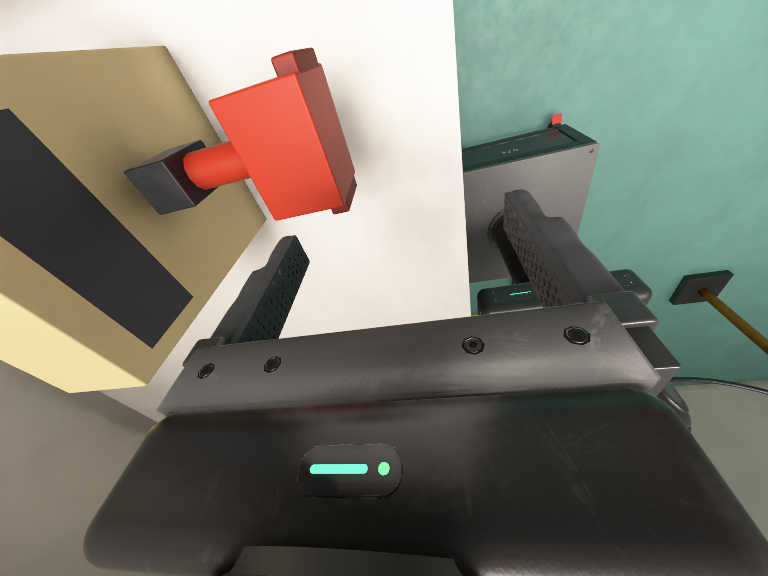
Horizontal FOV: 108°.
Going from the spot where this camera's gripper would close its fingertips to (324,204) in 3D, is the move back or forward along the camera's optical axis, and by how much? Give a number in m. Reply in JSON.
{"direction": "forward", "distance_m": 0.075}

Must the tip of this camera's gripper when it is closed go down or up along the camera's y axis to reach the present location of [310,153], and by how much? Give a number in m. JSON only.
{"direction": "up", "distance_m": 0.066}

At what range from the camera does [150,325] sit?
9.78 inches

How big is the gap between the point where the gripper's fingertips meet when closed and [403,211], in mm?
294

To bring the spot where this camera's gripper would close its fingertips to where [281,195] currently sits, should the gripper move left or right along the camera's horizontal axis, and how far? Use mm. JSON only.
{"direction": "left", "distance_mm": 89}

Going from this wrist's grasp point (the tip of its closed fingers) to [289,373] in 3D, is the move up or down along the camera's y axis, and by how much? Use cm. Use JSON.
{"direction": "down", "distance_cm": 5.2}

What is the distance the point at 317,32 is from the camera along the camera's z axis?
29.6 centimetres

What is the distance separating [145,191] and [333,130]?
0.549ft

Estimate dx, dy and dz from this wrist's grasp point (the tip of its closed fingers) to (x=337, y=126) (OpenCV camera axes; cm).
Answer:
(-4.7, -10.9, 9.0)

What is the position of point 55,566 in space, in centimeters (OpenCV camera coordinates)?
(-98.9, 83.9, 83.6)

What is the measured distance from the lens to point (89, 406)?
3.175 feet

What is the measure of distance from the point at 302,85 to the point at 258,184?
0.256ft

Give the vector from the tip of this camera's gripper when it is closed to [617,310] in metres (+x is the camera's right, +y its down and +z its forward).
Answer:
(0.054, 0.037, -0.080)

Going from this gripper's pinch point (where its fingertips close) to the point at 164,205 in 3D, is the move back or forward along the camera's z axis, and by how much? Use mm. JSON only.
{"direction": "forward", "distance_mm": 92}

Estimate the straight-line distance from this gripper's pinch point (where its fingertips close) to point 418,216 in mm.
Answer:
299

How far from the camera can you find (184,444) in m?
0.06

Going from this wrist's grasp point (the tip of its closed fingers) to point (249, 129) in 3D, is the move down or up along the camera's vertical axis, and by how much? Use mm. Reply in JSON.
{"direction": "up", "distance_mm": 78}

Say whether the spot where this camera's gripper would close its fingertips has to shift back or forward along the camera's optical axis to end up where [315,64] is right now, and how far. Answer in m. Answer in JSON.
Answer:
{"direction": "forward", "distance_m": 0.057}

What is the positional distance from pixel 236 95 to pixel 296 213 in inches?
3.34

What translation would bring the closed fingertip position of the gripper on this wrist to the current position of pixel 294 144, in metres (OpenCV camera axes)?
(-0.070, -0.070, 0.045)
